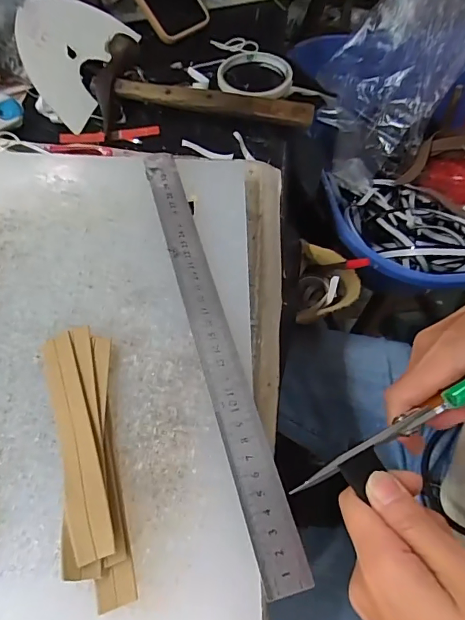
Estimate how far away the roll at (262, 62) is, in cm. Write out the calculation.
Edges: (217, 70), (292, 77)
True span ≈ 8.9 cm
Span in the image = √((292 - 217)² + (77 - 70)²) = 75 px
Focal length ≈ 430 px
Distance from the camera = focal length × true span / span in the image = 430 × 8.9 / 75 = 51.0 cm
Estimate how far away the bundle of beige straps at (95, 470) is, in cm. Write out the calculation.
Edges: (73, 327), (102, 614)
True span ≈ 16.1 cm
Span in the image = √((102 - 73)² + (614 - 327)²) = 288 px
Distance from the camera = focal length × true span / span in the image = 430 × 16.1 / 288 = 24.0 cm
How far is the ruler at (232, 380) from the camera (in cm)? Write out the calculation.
Edges: (167, 156), (291, 596)
True span ≈ 30.9 cm
Span in the image = √((291 - 167)² + (596 - 156)²) = 457 px
Distance from the camera = focal length × true span / span in the image = 430 × 30.9 / 457 = 29.1 cm
